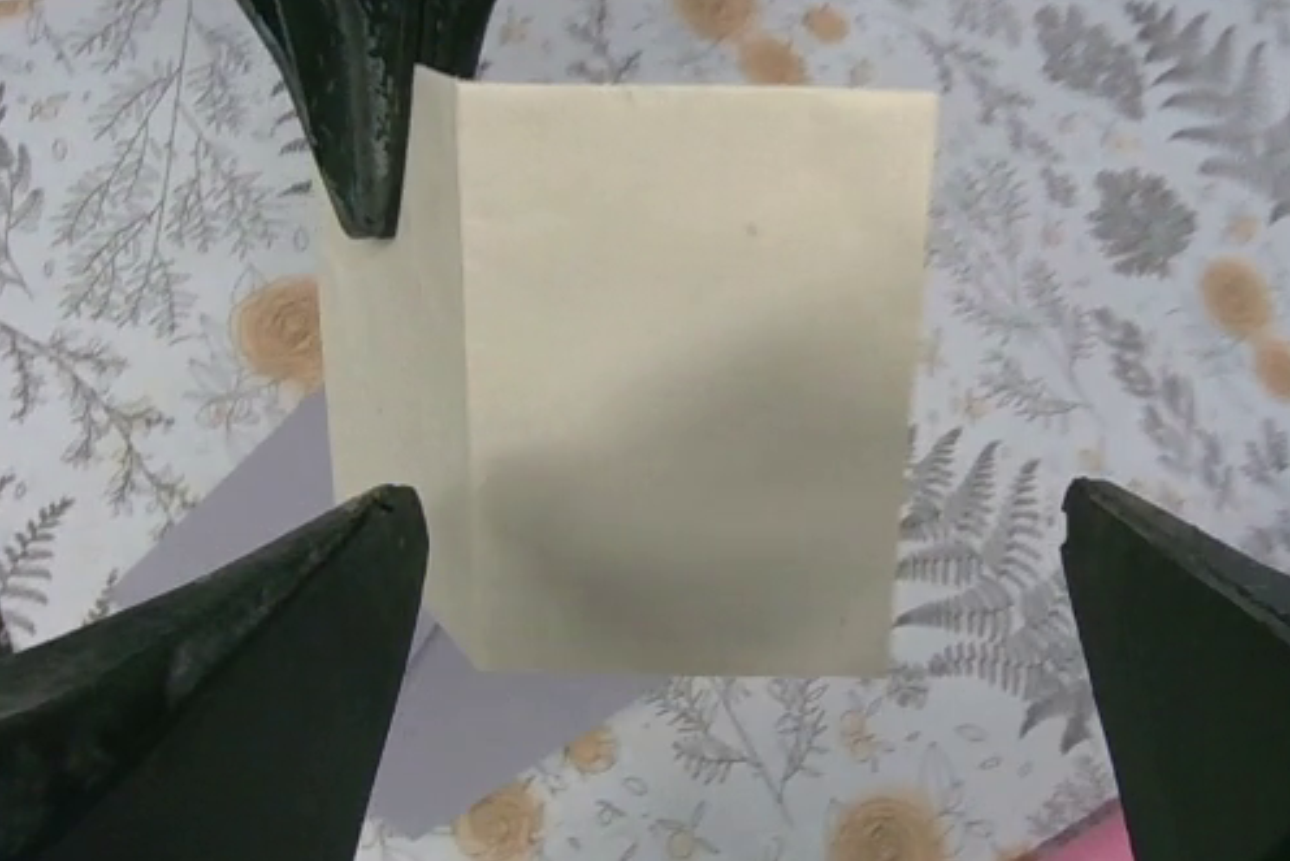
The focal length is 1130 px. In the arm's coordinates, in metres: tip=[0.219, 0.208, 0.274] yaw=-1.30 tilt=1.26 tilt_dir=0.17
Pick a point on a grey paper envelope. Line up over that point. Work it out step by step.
Grey paper envelope: pixel (479, 721)
Where the gripper would land: (703, 539)
Gap right in the image ≈ -0.017 m
Gap up in the image ≈ -0.012 m
Image right, in the arm's axes = (cos(yaw), sin(yaw)) = (cos(-1.30), sin(-1.30)) = (0.267, -0.964)
Image up, in the arm's axes = (-sin(yaw), cos(yaw)) = (0.964, 0.267)
Move = gap right × image right + gap up × image up = -0.017 × (0.267, -0.964) + (-0.012) × (0.964, 0.267) = (-0.016, 0.013) m
Target = tip + move = (0.219, 0.208) + (-0.016, 0.013) = (0.203, 0.221) m
Distance to move = √((-0.016)² + 0.013²) = 0.021 m
Lined up to begin with (within 0.02 m)? 0.021 ≥ 0.02, so no
